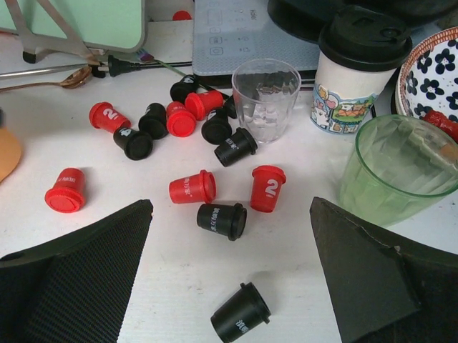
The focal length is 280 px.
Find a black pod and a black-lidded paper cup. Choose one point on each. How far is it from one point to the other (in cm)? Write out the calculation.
Black pod: at (221, 219), depth ≈ 26.2 cm
Black-lidded paper cup: at (354, 68), depth ≈ 26.7 cm
Gap in the image plane ≈ 19.2 cm
Depth gap = 26.7 − 26.2 = 0.5 cm
Straight-line distance = √(gap in the image plane² + depth gap²) = √(19.2² + 0.5²) = 19.2 cm
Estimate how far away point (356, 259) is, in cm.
9.5
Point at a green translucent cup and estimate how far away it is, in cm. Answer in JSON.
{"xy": [398, 168], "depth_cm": 27.9}
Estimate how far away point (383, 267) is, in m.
0.08
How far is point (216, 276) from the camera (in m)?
0.26
